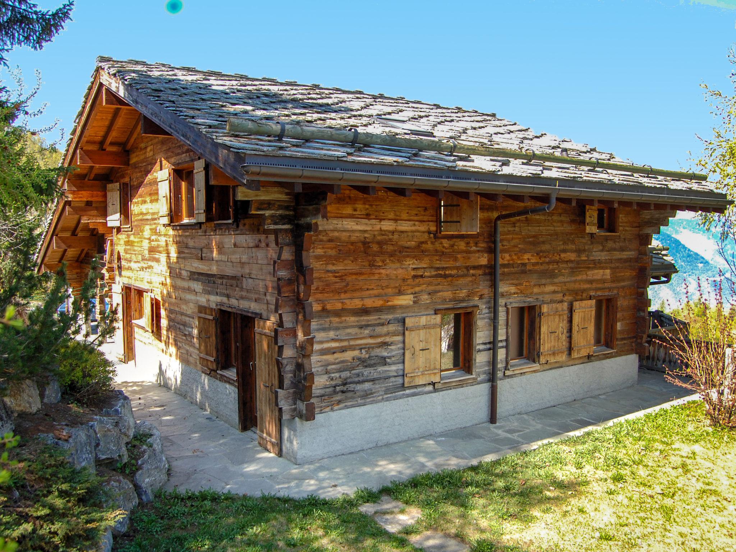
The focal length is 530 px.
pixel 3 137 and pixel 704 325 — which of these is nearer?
pixel 3 137

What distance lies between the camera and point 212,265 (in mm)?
8953

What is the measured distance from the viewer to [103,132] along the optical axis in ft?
36.6

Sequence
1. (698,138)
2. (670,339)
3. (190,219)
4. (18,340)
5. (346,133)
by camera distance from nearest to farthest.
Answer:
(18,340) < (346,133) < (190,219) < (670,339) < (698,138)

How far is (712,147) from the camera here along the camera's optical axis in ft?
49.3

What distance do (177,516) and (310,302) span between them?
290 cm

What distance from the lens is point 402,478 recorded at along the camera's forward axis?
670 cm

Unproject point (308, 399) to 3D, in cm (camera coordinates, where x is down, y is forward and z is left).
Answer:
(162, 692, 78)

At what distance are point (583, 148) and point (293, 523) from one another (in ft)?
33.0

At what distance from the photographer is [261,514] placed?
18.7 ft

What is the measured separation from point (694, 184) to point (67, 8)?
1265 centimetres

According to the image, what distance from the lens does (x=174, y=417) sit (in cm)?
920

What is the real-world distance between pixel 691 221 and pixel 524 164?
106 feet

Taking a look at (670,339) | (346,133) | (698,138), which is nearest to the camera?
(346,133)

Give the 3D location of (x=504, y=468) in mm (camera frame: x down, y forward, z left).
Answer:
(2521, 6922, -1783)

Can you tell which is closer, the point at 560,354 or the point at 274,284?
the point at 274,284

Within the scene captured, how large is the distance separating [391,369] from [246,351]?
94.4 inches

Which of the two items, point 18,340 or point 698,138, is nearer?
point 18,340

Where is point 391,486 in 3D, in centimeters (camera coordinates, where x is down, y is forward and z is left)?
(255, 640, -28)

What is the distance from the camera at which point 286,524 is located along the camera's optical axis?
5516 mm

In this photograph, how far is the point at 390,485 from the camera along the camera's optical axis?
6.46m

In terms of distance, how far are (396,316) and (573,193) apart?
11.4 feet

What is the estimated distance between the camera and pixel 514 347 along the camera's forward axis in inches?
383
